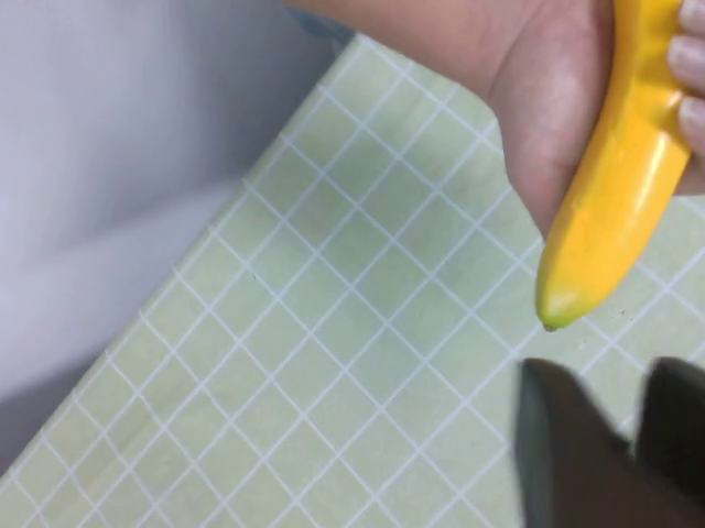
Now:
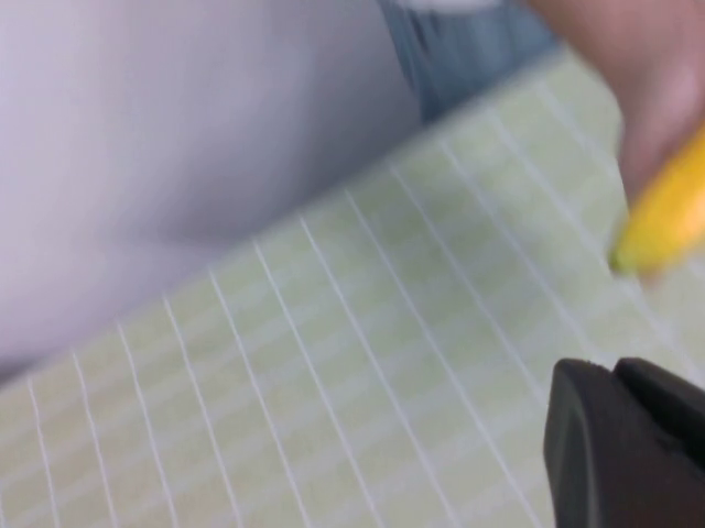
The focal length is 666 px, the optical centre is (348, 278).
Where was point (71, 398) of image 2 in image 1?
[60, 482]
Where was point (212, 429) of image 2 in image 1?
[207, 477]
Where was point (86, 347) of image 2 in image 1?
[52, 426]
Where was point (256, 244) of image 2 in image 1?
[177, 271]
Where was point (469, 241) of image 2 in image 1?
[396, 208]
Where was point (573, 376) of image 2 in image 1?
on the gripper
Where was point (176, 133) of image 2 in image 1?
[47, 158]
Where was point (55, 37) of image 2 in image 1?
out of view
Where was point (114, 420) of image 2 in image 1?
[110, 493]
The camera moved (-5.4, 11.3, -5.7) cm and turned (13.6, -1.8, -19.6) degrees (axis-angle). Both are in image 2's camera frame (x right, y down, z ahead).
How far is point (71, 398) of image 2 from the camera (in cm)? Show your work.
Same point in image 1: (60, 482)
Lens distortion: small
Corrected for the turn = (60, 482) rotated by (-13.6, 1.8, 19.6) degrees = (-23, 545)
Shift in y = 545 - 398 = 147 px
Pixels from centre = 545 - 278 = 267 px
Depth = (focal length * move down - pixels from centre * move ahead) / shift = (666 * 11.3 - 267 * (-5.7)) / 147 = (7525.8 - (-1521.9)) / 147 = 9047.7 / 147 = 61.5 cm
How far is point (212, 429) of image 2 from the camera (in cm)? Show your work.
Same point in image 1: (207, 477)
Lens distortion: small
Corrected for the turn = (207, 477) rotated by (-13.6, 1.8, 19.6) degrees = (124, 596)
Shift in y = 596 - 429 = 167 px
Pixels from centre = 596 - 278 = 318 px
Depth = (focal length * move down - pixels from centre * move ahead) / shift = (666 * 11.3 - 318 * (-5.7)) / 167 = (7525.8 - (-1812.6)) / 167 = 9338.4 / 167 = 55.9 cm
